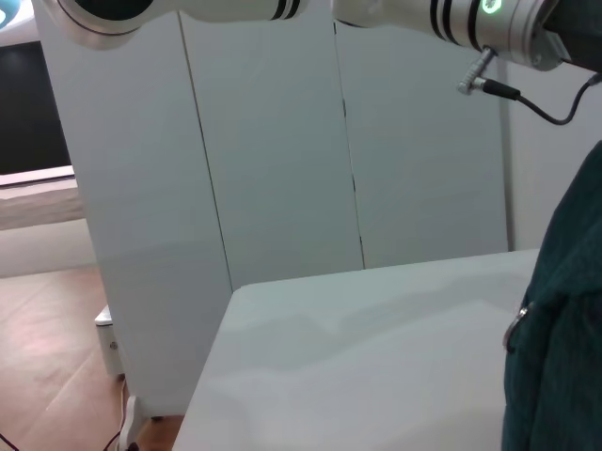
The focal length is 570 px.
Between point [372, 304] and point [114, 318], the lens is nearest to point [372, 304].
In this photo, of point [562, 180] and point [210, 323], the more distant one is point [210, 323].
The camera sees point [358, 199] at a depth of 1.5 metres.
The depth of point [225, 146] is 1.6 metres.
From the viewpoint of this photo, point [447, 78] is 1.4 metres away.
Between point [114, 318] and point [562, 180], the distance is 1.3 metres.
